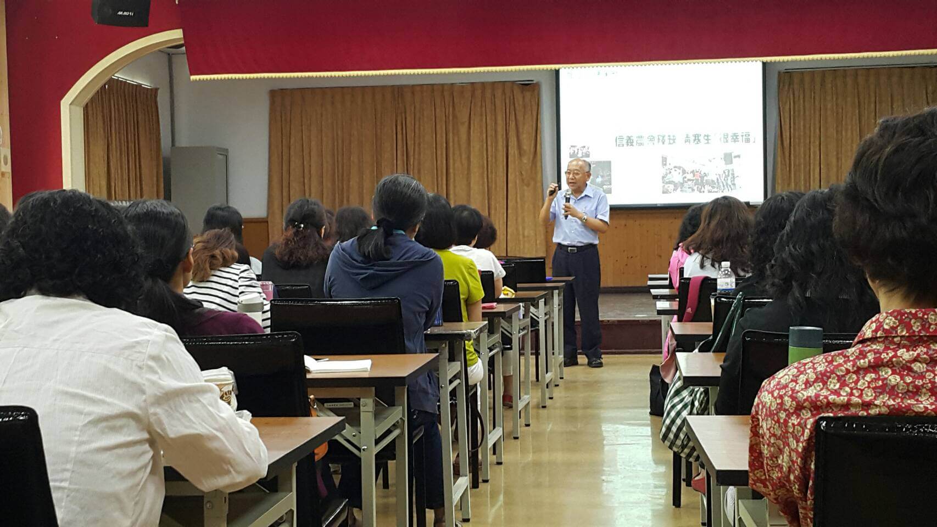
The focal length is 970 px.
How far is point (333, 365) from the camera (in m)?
2.465
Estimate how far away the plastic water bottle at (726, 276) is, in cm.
383.6
